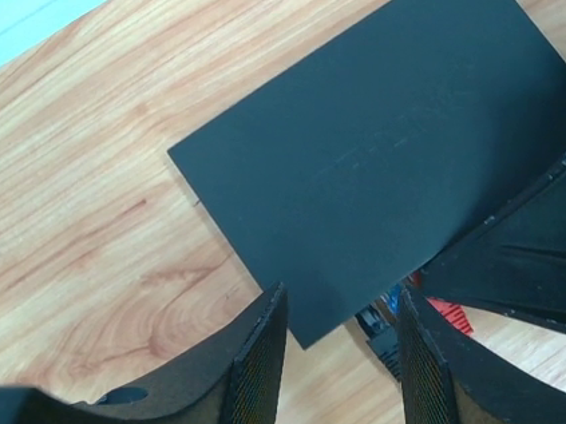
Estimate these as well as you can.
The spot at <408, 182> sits 20.6 cm from the camera.
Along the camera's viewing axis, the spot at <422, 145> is 20.8 cm out.
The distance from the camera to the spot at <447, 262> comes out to 19.6 cm.
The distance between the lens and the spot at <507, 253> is 18.0 cm.
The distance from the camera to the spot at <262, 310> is 12.1 cm.
